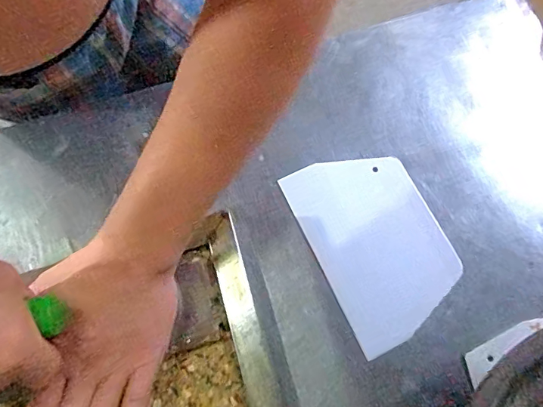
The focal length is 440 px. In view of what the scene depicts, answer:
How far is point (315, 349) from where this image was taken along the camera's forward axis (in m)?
0.408

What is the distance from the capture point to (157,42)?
0.530 meters

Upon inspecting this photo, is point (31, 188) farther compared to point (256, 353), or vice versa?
point (31, 188)

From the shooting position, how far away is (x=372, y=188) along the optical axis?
0.449 m

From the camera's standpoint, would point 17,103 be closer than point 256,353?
No

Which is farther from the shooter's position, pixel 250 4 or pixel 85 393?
pixel 85 393

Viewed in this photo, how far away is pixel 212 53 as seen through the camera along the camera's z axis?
297 millimetres

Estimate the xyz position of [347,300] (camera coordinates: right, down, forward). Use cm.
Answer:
(7.3, 9.3, 42.0)

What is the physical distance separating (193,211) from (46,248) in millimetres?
206

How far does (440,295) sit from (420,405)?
9.8 cm

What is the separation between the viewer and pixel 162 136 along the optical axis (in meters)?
0.318

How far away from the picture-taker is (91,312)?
329 millimetres

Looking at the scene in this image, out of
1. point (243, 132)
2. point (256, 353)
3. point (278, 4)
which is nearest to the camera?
point (278, 4)

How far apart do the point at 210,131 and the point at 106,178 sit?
20.6 centimetres

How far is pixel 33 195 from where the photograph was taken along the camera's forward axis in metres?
0.470

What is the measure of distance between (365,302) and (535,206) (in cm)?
20.4

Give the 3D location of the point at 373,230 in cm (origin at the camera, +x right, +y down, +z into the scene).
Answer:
(10.4, 2.7, 44.0)

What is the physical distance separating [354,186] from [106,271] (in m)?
0.249

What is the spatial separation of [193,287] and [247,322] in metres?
0.057

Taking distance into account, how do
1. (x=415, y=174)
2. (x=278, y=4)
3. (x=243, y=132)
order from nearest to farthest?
(x=278, y=4), (x=243, y=132), (x=415, y=174)

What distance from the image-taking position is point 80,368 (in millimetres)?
329

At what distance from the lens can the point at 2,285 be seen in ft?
0.934

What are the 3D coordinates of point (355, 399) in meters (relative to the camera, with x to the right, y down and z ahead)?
(0.074, 0.172, 0.391)
